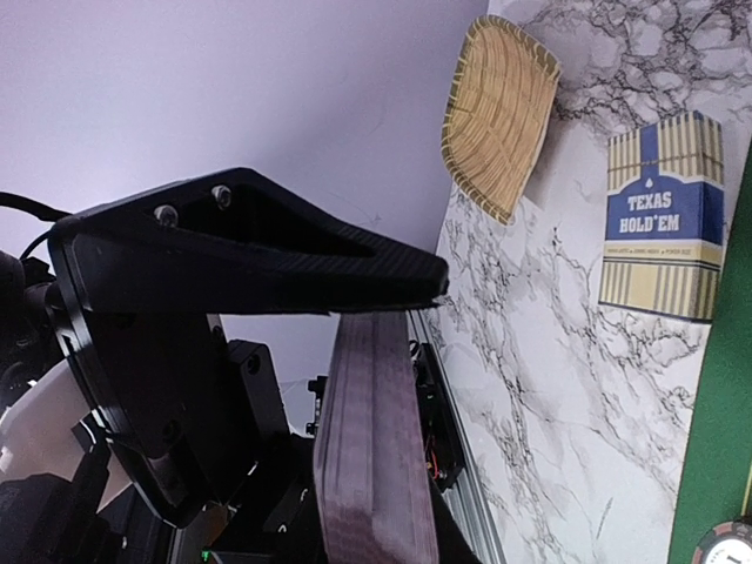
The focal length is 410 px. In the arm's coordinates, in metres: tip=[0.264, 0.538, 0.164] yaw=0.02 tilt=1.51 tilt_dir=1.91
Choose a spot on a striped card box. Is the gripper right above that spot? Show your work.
Striped card box: pixel (664, 220)
Going straight down, the gripper lands at: (716, 448)
Error right in the image ≈ 0.044 m, after correcting for the viewing angle (in raw pixels, the point is left of the landing spot)
Error up in the image ≈ 0.090 m
Image right, in the arm's axes = (cos(yaw), sin(yaw)) = (cos(0.02), sin(0.02)) = (1.000, 0.020)
Image up, in the arm's axes = (-sin(yaw), cos(yaw)) = (-0.020, 1.000)
Move = error right × image right + error up × image up = 0.044 × (1.000, 0.020) + 0.090 × (-0.020, 1.000) = (0.042, 0.091) m
Target = tip + move = (0.264, 0.538) + (0.042, 0.091) = (0.306, 0.629) m
Distance to move = √(0.042² + 0.091²) = 0.100 m
Lined up (within 0.02 m)? 0.100 ≥ 0.02, so no
